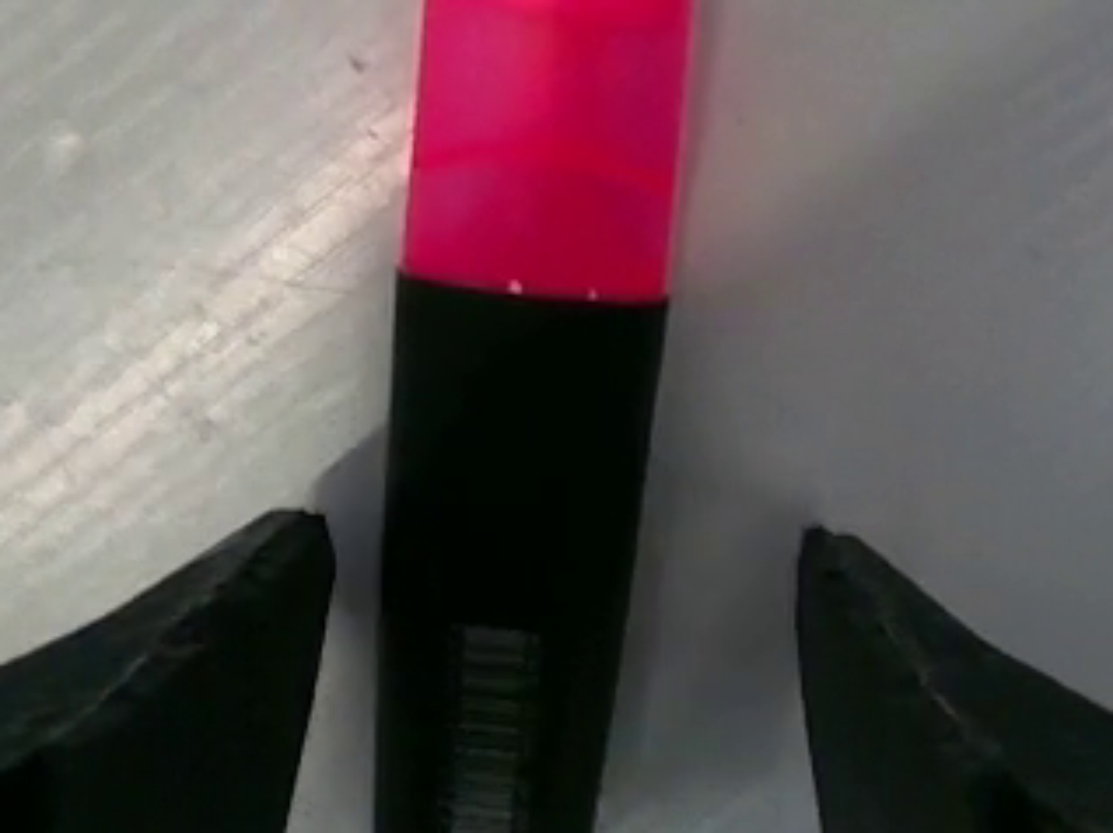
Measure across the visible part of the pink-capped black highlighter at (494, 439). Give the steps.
Real size ≈ 2.6 cm
Endpoints: (389, 429), (646, 454)
Size in the image = √((646 − 389)² + (454 − 429)²) = 258 px
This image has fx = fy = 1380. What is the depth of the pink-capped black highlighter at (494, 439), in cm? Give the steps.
Distance = focal length × real size / size in the image = 1380 × 2.6 / 258 = 13.9 cm
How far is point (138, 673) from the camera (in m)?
0.10
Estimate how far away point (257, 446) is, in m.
0.15
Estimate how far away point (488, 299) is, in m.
0.13
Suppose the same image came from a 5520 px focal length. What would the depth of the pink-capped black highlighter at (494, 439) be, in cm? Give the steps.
Distance = focal length × real size / size in the image = 5520 × 2.6 / 258 = 55.6 cm
